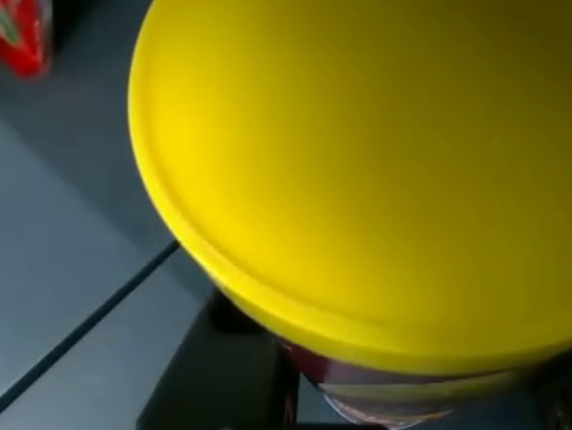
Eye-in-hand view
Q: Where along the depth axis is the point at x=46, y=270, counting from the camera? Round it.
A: About 31 cm.
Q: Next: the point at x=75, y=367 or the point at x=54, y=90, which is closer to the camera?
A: The point at x=75, y=367.
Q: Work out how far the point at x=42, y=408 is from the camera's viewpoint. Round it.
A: About 27 cm.
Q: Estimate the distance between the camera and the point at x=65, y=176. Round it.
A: About 34 cm.
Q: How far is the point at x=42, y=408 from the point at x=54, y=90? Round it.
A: About 20 cm.
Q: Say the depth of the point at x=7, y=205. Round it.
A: About 33 cm.
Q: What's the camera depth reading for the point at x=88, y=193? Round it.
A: About 33 cm.
